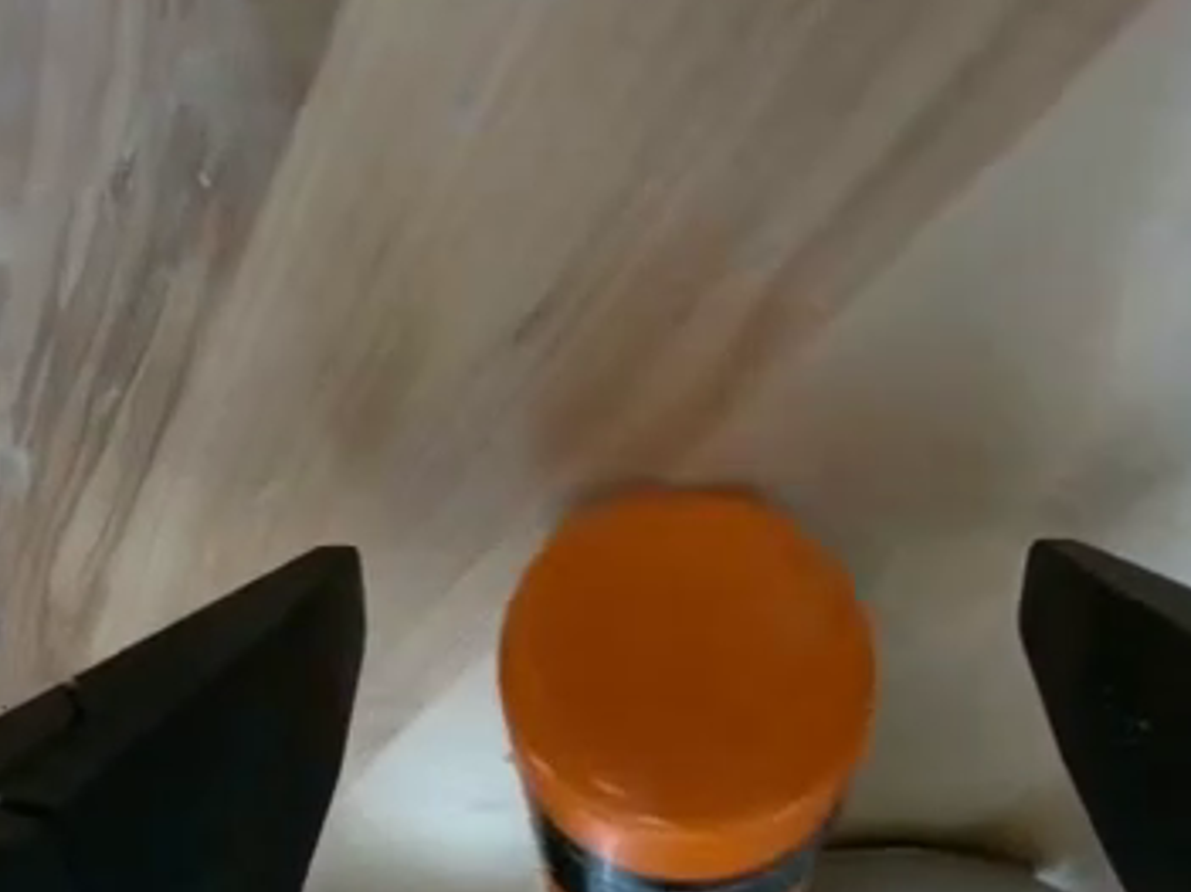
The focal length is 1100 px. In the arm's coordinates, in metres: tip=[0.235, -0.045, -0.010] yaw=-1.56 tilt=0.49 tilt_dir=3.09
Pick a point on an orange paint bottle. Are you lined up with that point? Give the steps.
Orange paint bottle: at (683, 646)
Spot straight below the gripper: (712, 599)
Gap right in the image ≈ -0.004 m
Gap up in the image ≈ 0.011 m (measured in the arm's xy plane; from this camera angle, the point appears below the landing spot)
Image right, in the arm's axes = (cos(yaw), sin(yaw)) = (cos(-1.56), sin(-1.56)) = (0.011, -1.000)
Image up, in the arm's axes = (-sin(yaw), cos(yaw)) = (1.000, 0.011)
Move = gap right × image right + gap up × image up = -0.004 × (0.011, -1.000) + 0.011 × (1.000, 0.011) = (0.011, 0.004) m
Target = tip + move = (0.235, -0.045) + (0.011, 0.004) = (0.246, -0.041) m
Distance to move = √(0.011² + 0.004²) = 0.012 m
Lined up (within 0.02 m)? 0.012 < 0.02, so yes
